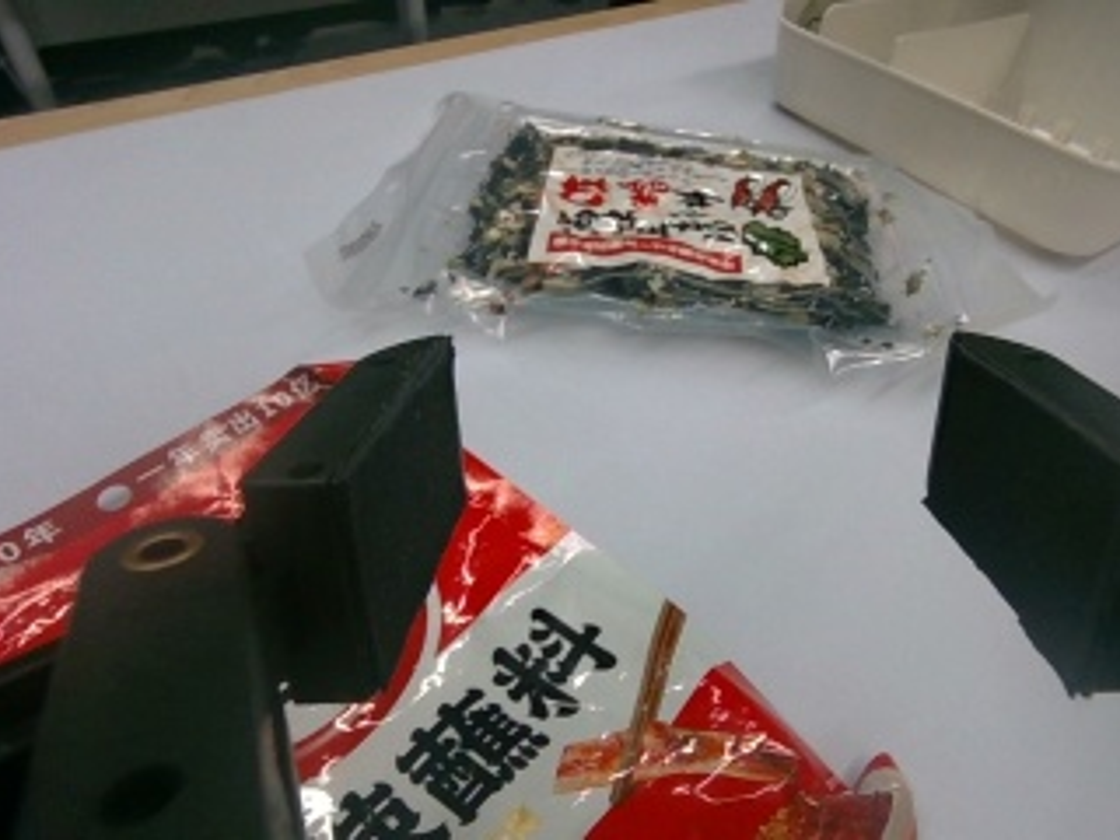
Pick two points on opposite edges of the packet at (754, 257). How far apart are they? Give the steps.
True span: about 26.2 cm
Opposite edges: (368, 196), (987, 294)
Span in pixels = sqrt((987 - 368)^2 + (294 - 196)^2) = 627 px
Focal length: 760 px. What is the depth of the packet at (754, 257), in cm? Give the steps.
Depth = focal length * true span / span in pixels = 760 * 26.2 / 627 = 31.8 cm
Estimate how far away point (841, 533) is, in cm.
23.5
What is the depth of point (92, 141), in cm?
34.6
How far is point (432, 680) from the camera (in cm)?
18.4
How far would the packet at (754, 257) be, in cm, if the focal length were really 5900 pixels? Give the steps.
Depth = focal length * true span / span in pixels = 5900 * 26.2 / 627 = 246.5 cm
